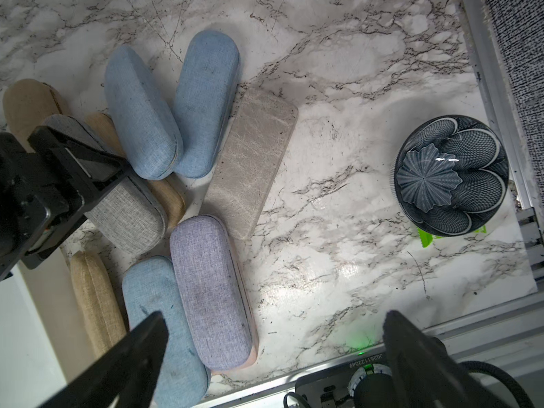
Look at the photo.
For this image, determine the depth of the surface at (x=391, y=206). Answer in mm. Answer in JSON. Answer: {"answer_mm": 292}
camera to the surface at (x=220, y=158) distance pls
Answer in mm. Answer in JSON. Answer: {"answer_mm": 267}
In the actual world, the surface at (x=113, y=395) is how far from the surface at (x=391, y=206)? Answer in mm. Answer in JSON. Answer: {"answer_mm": 305}
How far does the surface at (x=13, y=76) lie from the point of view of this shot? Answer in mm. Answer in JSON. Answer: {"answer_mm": 311}
